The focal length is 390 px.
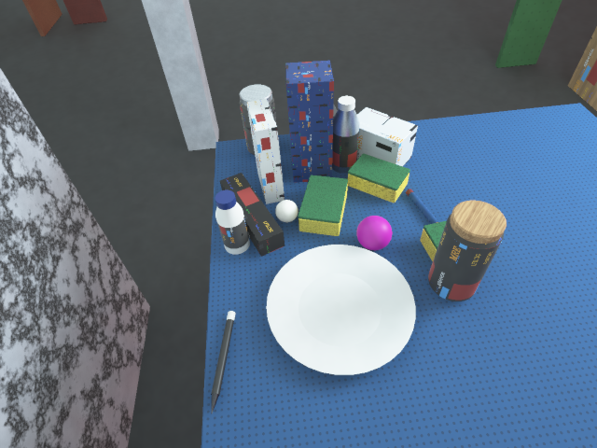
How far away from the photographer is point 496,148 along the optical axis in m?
0.819

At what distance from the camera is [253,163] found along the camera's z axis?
0.824 meters

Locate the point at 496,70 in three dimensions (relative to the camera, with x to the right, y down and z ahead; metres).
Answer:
(1.171, -0.906, 2.330)

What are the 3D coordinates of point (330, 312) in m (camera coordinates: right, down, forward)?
(0.047, 0.129, 0.578)

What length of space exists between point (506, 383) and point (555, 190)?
15.97 inches

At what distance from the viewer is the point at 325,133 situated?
2.278 feet

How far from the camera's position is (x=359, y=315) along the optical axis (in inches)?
22.49

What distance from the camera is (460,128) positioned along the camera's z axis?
0.873 metres

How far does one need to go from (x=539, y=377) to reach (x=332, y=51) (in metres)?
2.482

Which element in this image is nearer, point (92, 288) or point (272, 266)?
point (272, 266)

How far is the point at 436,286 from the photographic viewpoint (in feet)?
1.903

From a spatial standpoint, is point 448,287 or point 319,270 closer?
point 448,287

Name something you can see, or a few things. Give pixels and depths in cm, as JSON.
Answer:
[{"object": "box", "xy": [311, 118], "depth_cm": 67.1}, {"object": "bottle", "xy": [231, 223], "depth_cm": 60.8}, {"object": "ball", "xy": [374, 232], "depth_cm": 61.6}]

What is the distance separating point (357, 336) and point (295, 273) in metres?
0.135

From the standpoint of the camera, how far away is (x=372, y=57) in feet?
8.260

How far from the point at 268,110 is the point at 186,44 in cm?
112.2

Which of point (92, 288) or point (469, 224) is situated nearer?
point (469, 224)

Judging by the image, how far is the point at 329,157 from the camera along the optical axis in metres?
0.734
